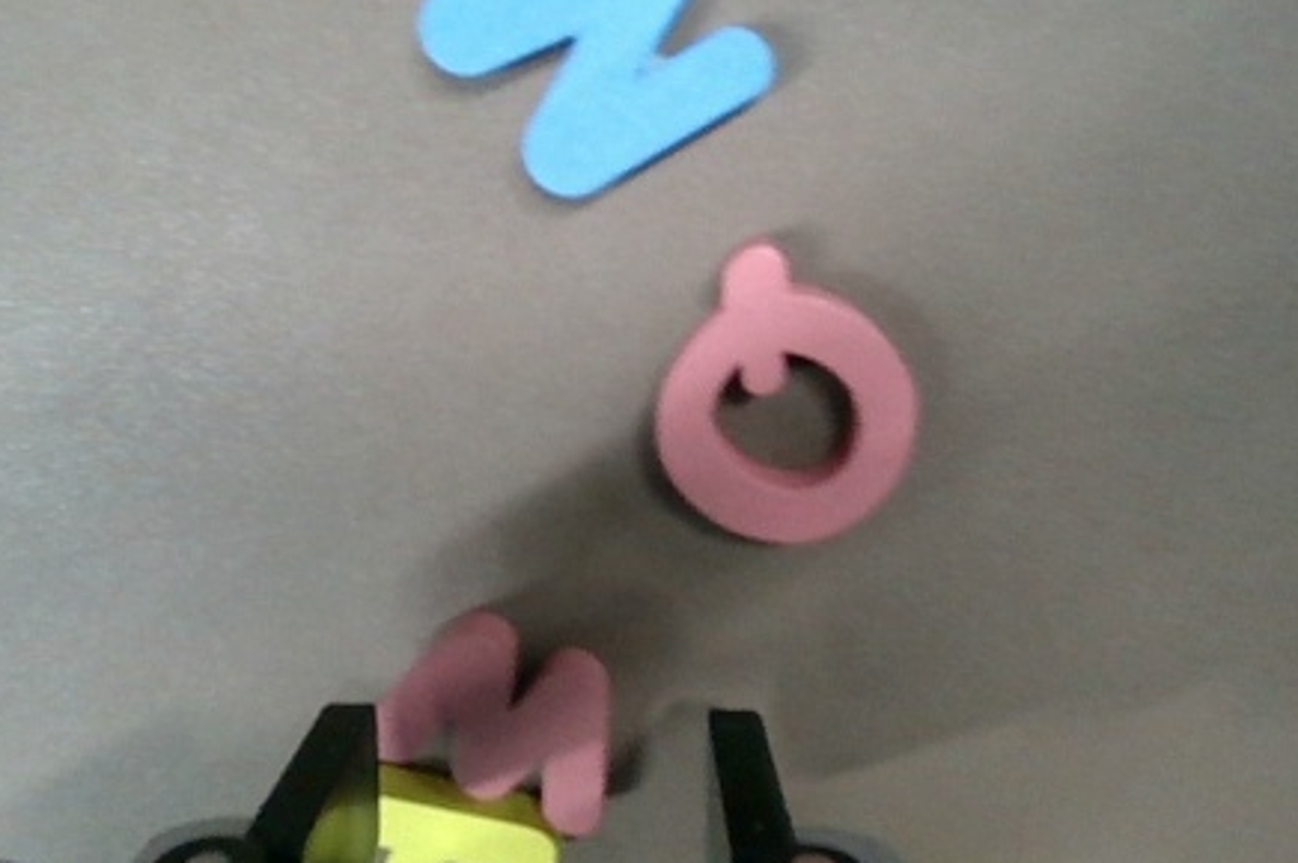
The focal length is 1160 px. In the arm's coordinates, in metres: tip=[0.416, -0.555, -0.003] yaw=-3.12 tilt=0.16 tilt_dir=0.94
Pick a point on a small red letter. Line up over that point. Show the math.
Small red letter: pixel (501, 718)
Where the gripper would land: (538, 802)
Gap right in the image ≈ -0.005 m
Gap up in the image ≈ 0.014 m
Image right, in the arm's axes = (cos(yaw), sin(yaw)) = (cos(-3.12), sin(-3.12)) = (-1.000, -0.022)
Image up, in the arm's axes = (-sin(yaw), cos(yaw)) = (0.022, -1.000)
Move = gap right * image right + gap up * image up = -0.005 * (-1.000, -0.022) + 0.014 * (0.022, -1.000) = (0.005, -0.014) m
Goal = tip + move = (0.416, -0.555) + (0.005, -0.014) = (0.421, -0.569) m
Distance to move = sqrt(0.005^2 + (-0.014)^2) = 0.015 m
Lined up before moving (within 0.02 m)? 0.015 < 0.02, so yes
